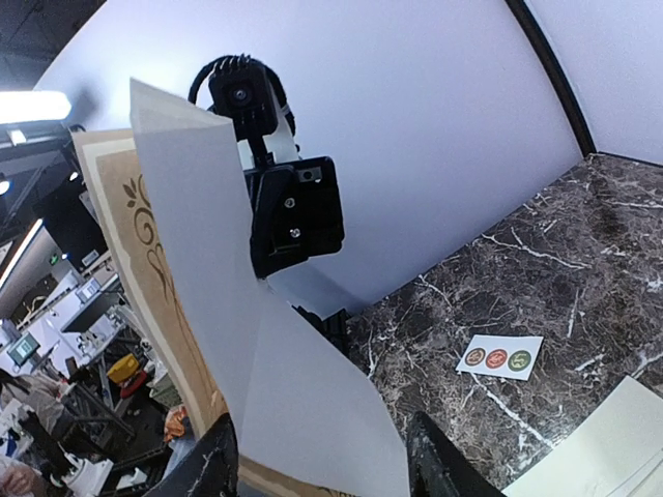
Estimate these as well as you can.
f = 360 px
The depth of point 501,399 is thirty-seven centimetres.
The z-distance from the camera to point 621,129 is fifty-three centimetres.
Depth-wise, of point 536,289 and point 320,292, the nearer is point 536,289.
